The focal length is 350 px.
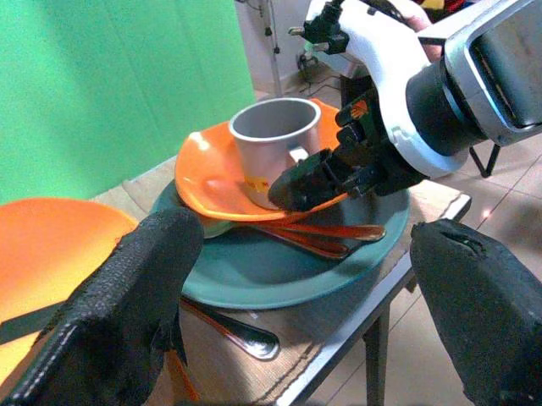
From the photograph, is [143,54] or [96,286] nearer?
[96,286]

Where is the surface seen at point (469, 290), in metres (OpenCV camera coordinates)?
(0.041, 0.018, 0.072)

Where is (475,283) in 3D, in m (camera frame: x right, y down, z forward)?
(0.041, 0.016, 0.070)

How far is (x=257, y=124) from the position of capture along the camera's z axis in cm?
33.0

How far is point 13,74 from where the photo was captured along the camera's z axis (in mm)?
328

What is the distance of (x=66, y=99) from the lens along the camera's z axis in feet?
1.192

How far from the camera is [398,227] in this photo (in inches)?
9.89

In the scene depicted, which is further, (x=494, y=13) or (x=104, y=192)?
(x=104, y=192)

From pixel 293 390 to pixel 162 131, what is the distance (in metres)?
0.353

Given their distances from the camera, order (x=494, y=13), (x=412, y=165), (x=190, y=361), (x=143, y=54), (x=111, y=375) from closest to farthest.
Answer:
(x=111, y=375)
(x=494, y=13)
(x=412, y=165)
(x=190, y=361)
(x=143, y=54)

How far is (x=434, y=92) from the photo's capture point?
5.86 inches

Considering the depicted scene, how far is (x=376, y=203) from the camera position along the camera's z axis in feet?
0.960

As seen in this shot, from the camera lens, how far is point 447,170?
0.171 metres

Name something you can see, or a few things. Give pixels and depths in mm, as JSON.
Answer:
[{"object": "teal dish", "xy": [279, 270], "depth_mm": 276}]

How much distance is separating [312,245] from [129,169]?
0.277 meters

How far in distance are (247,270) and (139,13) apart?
311 mm

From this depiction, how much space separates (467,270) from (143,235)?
70 millimetres

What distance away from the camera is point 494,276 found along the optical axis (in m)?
0.066
